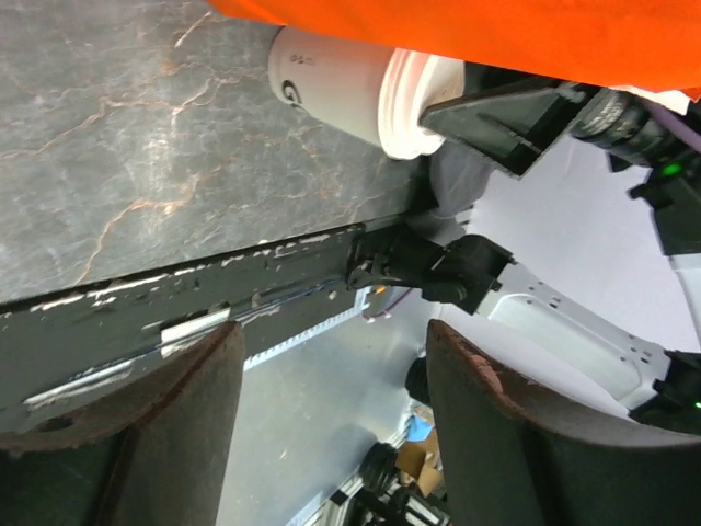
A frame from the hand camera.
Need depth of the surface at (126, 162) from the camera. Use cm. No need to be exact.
28
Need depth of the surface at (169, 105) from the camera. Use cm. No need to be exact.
29
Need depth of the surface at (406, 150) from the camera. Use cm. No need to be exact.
32
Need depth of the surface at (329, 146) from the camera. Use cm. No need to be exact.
45
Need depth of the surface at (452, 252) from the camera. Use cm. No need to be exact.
57
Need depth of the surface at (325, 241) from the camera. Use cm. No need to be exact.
51
